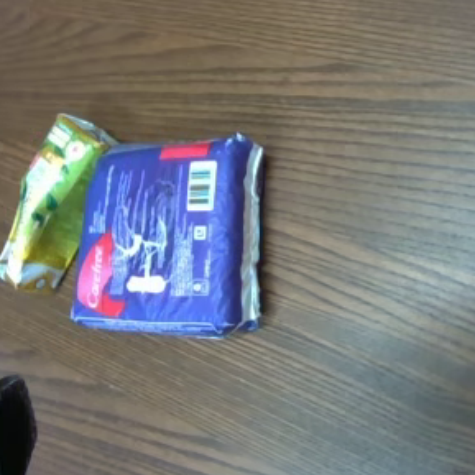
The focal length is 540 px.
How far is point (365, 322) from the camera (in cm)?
35.2
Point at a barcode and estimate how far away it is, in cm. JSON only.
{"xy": [202, 170], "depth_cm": 34.3}
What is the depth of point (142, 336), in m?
0.408
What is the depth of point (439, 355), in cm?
33.3
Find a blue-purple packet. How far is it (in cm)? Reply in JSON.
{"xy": [170, 235], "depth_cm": 34.2}
